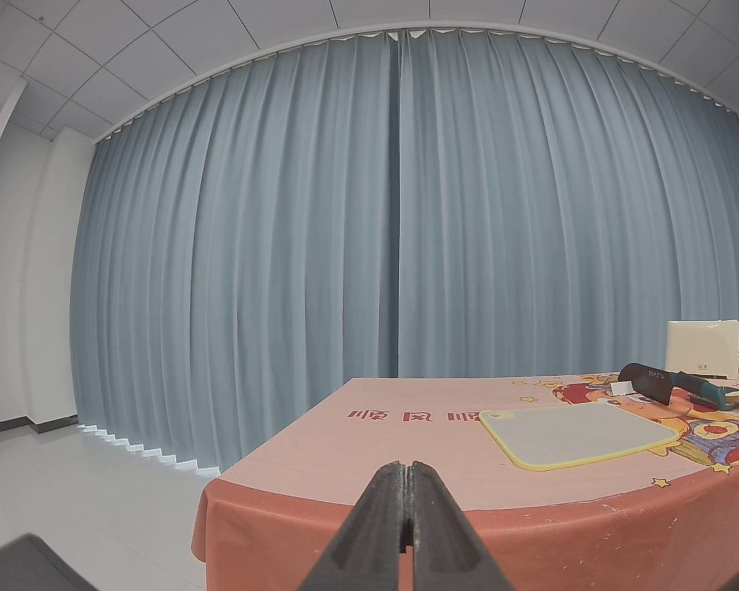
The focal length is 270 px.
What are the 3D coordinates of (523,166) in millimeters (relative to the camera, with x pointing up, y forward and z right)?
(670, 1193, 749)

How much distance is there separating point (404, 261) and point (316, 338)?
0.547 meters

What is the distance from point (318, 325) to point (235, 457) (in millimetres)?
958

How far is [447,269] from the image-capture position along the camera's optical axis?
3.944ft

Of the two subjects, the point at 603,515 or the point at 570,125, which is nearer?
the point at 603,515

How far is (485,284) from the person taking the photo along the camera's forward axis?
1176 millimetres

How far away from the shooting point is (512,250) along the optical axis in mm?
1171

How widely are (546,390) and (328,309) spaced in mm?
1000

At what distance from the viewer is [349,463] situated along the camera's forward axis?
0.860 ft

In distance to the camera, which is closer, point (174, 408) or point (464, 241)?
point (464, 241)

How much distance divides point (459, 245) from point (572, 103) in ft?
3.865

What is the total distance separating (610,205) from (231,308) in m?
2.096

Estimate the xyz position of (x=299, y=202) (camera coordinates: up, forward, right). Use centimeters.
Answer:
(48.3, 138.8, -36.3)

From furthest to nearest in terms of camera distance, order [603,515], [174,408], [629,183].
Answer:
[174,408] → [629,183] → [603,515]

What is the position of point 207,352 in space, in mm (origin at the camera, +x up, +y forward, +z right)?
(-302, 1414, -918)

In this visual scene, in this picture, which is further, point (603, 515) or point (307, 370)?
point (307, 370)

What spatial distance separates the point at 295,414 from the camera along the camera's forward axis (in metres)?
1.301

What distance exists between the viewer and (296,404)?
1301 mm

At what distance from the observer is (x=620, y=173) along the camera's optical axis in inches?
42.61

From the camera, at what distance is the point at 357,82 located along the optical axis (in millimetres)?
1425

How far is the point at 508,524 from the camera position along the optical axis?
0.141 metres

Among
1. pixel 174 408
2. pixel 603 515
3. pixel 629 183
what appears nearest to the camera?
pixel 603 515

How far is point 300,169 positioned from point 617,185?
172.0 cm
